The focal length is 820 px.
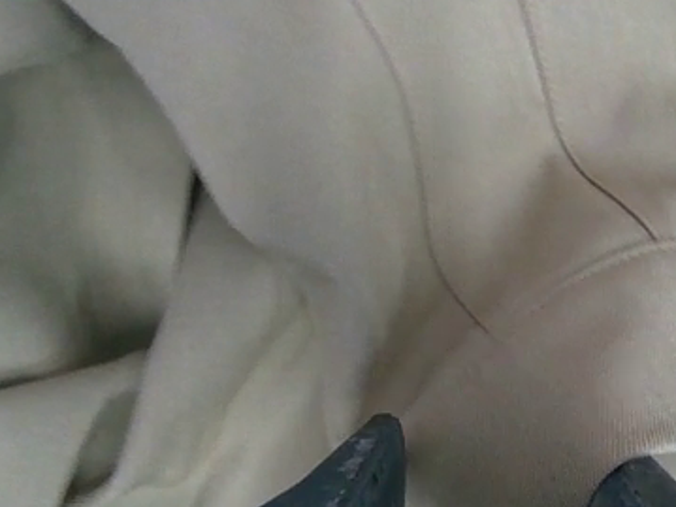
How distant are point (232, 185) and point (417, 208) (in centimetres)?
3.7

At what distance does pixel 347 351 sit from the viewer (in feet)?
0.563

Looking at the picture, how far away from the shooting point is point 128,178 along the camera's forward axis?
7.26 inches

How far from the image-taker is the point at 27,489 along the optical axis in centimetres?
18.0

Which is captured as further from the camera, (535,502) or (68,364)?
(68,364)

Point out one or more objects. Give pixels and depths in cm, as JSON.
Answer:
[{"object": "pale waistband fabric", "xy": [614, 89], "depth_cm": 16.8}]

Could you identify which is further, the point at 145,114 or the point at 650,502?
the point at 145,114

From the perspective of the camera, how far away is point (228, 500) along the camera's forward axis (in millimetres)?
189

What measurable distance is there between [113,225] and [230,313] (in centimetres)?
3.2

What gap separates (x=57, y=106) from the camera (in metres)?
0.178

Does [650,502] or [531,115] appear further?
[531,115]

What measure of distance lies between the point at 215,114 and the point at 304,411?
66 millimetres

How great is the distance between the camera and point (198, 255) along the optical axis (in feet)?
0.601

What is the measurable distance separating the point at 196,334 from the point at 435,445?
0.188ft

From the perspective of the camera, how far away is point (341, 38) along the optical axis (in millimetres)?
163

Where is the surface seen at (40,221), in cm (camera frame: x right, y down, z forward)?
(-5.9, -0.6, 18.2)

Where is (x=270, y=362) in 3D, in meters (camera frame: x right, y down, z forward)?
(-0.014, 0.024, 0.183)

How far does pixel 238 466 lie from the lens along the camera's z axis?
0.186m
